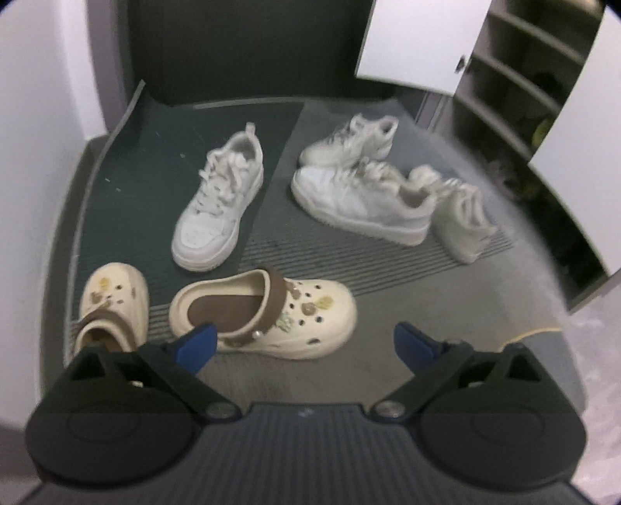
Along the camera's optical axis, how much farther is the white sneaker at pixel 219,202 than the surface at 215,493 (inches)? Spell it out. Fifteen inches.
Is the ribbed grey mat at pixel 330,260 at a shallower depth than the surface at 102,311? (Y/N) N.
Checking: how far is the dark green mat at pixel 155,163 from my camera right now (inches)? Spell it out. Twenty-two inches.
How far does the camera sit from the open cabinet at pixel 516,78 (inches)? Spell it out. Twenty-one inches.
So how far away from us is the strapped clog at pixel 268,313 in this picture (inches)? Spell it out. Thirteen inches.
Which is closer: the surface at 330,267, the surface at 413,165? The surface at 330,267.
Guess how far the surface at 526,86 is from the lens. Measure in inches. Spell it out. Twenty inches.
